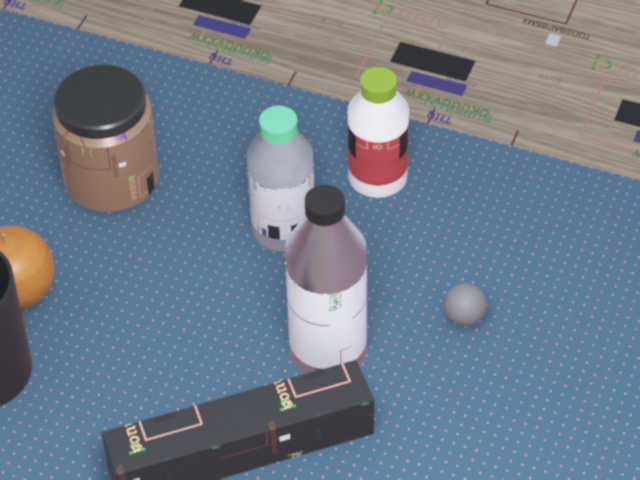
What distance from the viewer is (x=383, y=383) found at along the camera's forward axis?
1.574 m

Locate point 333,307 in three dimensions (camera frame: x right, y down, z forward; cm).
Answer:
(1.0, 5.2, 150.6)

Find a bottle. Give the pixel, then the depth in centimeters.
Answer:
(378, 135), 164.3 centimeters

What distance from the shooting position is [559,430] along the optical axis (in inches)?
60.69

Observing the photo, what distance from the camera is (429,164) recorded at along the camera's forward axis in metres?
1.726

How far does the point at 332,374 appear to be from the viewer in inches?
59.92

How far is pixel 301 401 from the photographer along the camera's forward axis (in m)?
1.506

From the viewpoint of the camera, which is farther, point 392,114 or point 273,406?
point 392,114

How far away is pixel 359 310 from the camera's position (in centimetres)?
152.9

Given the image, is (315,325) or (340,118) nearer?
(315,325)

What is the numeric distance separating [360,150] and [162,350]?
0.241m

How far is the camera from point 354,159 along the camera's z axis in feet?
5.512

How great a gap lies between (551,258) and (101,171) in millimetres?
385

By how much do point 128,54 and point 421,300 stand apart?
394 mm

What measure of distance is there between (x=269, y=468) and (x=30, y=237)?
0.277 meters

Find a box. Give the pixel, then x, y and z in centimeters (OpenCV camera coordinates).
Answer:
(245, 428), at (-5.6, 14.3, 149.1)

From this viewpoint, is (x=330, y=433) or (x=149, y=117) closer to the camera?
(x=330, y=433)

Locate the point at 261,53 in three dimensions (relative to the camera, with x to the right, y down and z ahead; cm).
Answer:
(-9.2, -29.4, 310.3)

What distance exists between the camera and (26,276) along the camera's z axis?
1585mm
